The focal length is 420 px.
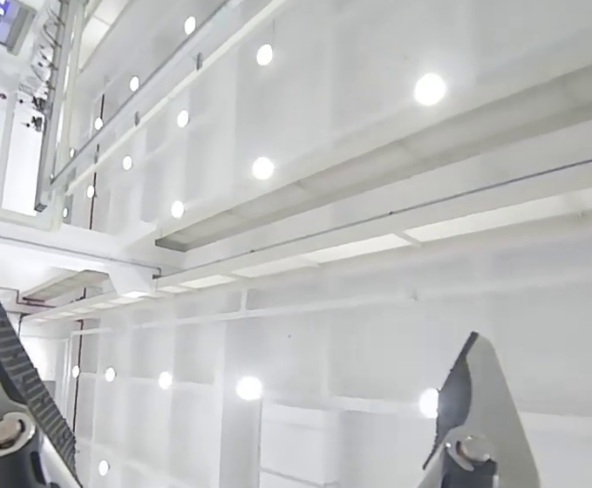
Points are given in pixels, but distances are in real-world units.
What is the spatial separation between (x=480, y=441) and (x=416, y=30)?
4.59m

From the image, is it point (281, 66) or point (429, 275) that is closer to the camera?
point (429, 275)

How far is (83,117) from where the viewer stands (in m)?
7.43

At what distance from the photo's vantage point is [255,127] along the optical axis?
17.541ft

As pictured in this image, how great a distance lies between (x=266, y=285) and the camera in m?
5.94

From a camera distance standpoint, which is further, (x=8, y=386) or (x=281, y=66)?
(x=281, y=66)

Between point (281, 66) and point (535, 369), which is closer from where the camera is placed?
point (535, 369)

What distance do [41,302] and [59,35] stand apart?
15.269 feet

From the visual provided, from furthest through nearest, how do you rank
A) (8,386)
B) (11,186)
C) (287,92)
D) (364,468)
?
1. (11,186)
2. (287,92)
3. (364,468)
4. (8,386)

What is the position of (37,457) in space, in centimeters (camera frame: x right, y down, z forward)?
(-4.8, 3.9, 6.6)

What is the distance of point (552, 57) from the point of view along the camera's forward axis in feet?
11.38

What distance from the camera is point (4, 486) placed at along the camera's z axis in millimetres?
61

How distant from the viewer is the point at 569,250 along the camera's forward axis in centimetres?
384.3

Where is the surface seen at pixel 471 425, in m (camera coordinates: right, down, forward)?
(0.038, 0.039, 0.089)

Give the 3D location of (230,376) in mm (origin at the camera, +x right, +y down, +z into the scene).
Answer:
(-913, 1864, 5695)

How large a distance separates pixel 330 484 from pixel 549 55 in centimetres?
461.1

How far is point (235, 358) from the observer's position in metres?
5.81

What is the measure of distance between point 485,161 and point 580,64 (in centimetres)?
103.6

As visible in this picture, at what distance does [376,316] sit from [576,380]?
6.361 feet

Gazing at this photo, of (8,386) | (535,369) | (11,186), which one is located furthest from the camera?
(11,186)

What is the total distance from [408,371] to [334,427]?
1157mm

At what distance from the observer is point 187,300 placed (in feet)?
22.22

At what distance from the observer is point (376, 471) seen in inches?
173.28
